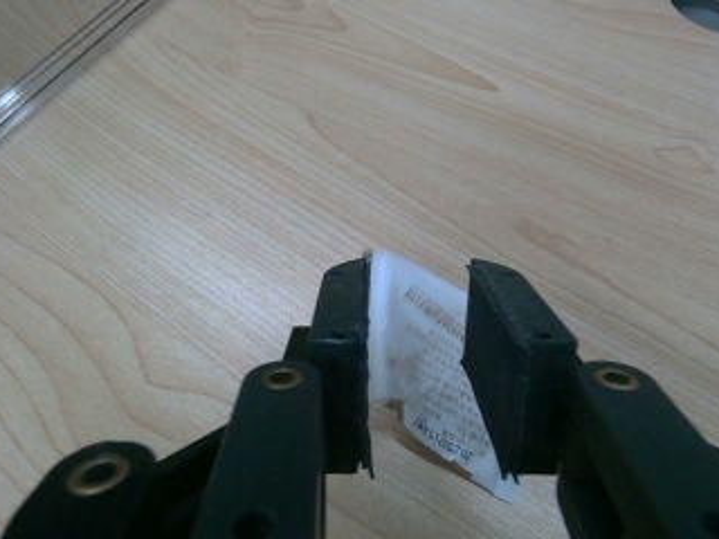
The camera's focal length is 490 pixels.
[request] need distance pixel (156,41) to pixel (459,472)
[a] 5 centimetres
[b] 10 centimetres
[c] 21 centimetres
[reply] c
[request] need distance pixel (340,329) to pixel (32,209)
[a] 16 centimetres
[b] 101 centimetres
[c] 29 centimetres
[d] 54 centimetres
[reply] a
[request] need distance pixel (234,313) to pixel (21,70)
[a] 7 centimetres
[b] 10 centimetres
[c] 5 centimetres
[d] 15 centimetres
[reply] d
